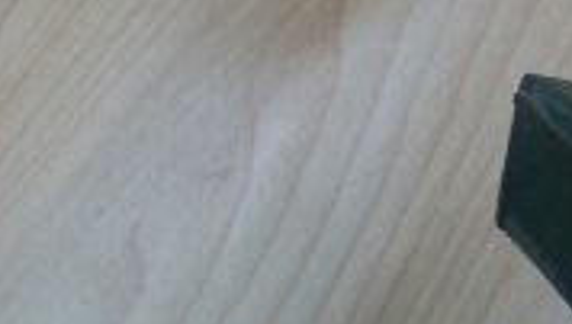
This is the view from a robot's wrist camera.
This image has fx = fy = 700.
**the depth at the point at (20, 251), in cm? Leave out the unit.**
19.4

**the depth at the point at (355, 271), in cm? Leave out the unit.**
17.8

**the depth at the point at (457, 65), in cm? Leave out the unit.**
19.2

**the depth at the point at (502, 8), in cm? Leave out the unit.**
19.5

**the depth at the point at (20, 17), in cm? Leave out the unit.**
22.3

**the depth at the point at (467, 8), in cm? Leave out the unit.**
19.7

